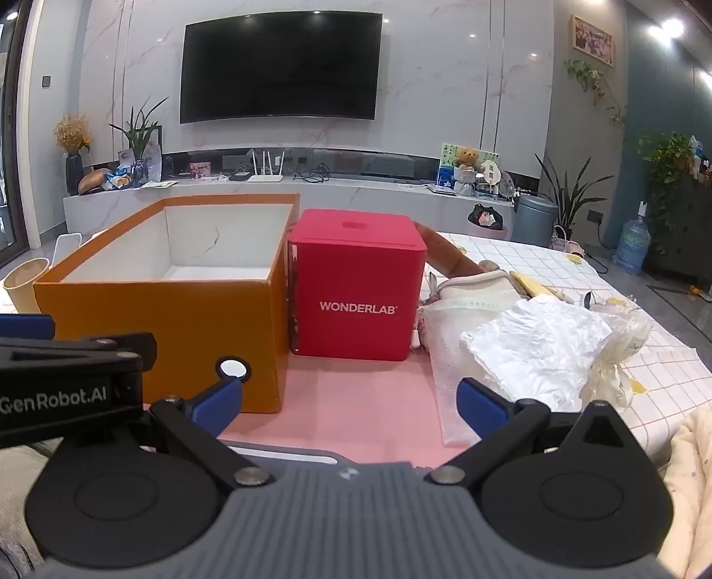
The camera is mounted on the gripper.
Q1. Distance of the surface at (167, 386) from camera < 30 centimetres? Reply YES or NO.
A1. YES

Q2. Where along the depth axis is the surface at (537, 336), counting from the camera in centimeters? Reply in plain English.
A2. Looking through the camera, the surface at (537, 336) is about 24.6 centimetres away.

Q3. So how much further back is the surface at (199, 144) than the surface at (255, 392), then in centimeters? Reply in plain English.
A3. The offset in depth of the surface at (199, 144) relative to the surface at (255, 392) is 153.7 centimetres.

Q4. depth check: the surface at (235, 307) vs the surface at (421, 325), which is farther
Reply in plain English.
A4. When the surface at (235, 307) and the surface at (421, 325) are compared by camera distance, the farther is the surface at (421, 325).

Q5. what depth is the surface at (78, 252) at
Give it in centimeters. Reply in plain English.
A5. From the lens, the surface at (78, 252) is about 23.1 centimetres away.

